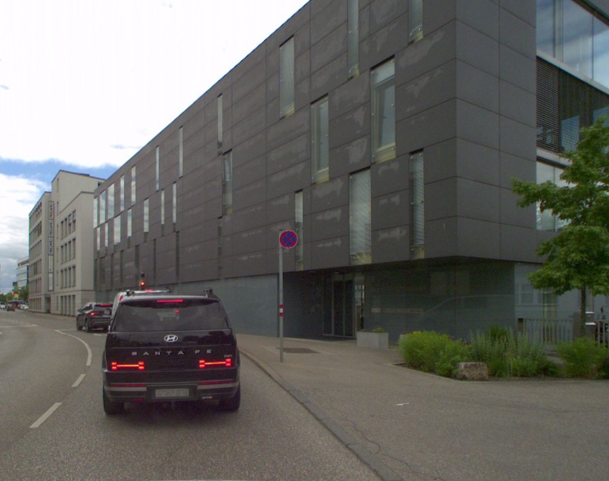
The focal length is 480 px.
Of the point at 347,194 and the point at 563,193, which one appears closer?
the point at 563,193

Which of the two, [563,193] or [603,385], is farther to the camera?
[563,193]

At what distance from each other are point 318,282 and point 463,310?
21.1ft

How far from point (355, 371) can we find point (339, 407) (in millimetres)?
3562

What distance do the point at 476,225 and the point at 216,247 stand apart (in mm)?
13521

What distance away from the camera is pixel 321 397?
731 cm

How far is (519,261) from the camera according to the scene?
56.0 feet

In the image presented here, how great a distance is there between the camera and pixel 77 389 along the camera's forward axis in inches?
301

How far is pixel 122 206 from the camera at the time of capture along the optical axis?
128ft

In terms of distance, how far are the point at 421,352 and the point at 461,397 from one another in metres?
3.08

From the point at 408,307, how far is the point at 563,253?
820 cm

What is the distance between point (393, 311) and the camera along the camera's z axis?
1974 cm

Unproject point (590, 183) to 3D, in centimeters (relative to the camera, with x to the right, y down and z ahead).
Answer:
(564, -104, 1190)

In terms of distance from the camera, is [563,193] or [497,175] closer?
[563,193]

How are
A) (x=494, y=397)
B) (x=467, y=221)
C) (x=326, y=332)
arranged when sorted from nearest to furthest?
1. (x=494, y=397)
2. (x=467, y=221)
3. (x=326, y=332)

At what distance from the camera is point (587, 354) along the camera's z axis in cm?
1099

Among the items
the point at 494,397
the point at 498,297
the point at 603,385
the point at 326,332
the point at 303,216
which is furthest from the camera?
the point at 326,332

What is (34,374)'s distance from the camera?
9.23 metres

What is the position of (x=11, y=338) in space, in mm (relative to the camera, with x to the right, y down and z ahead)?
(-13863, 4462, 19840)

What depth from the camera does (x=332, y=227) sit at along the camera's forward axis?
1831 centimetres

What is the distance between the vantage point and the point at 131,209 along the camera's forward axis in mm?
37205

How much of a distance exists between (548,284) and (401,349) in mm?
3967

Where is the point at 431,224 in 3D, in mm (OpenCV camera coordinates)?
(3397, -374, 15116)
